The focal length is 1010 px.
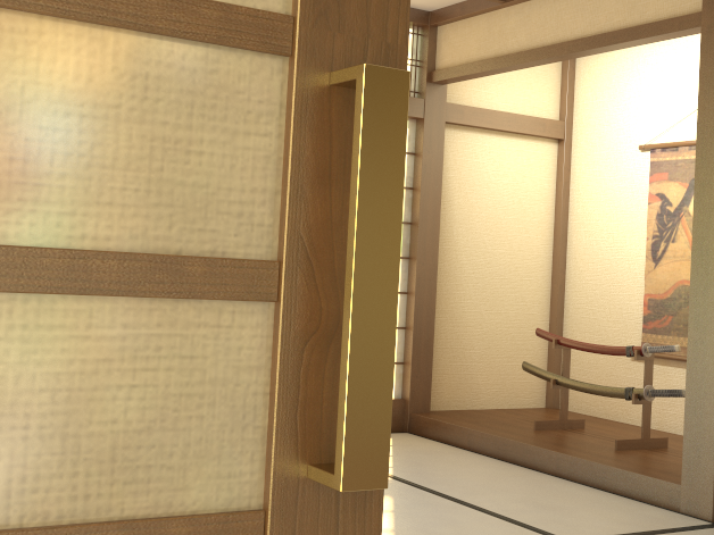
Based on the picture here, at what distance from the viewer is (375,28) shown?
76 cm

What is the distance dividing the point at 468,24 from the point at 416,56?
0.48 metres

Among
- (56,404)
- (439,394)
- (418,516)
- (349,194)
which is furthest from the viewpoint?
(439,394)

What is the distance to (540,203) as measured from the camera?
312 inches

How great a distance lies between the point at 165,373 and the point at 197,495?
0.30ft

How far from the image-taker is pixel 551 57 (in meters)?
6.19

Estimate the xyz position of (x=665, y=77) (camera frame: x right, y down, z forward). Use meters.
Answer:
(2.17, -1.34, 7.24)

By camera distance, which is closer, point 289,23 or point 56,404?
point 56,404

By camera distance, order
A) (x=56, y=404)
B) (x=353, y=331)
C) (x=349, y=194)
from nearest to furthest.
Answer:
(x=56, y=404)
(x=353, y=331)
(x=349, y=194)

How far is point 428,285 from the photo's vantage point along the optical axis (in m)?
7.25

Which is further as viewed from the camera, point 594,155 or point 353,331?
point 594,155

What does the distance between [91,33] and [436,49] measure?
22.2 ft

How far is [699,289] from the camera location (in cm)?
520

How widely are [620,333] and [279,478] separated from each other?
706cm

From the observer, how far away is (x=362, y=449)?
2.34 ft

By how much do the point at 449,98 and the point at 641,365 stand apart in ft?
7.69

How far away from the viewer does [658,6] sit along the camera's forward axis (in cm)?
558

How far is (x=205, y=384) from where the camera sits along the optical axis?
0.71m

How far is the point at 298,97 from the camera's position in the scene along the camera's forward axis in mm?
730

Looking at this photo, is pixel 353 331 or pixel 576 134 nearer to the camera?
pixel 353 331

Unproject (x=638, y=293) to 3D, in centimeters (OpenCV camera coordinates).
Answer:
(200, 18, 738)

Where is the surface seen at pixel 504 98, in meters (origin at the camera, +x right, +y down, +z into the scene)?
(1.11, -1.28, 7.68)

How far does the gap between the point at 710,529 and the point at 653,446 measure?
1.47m
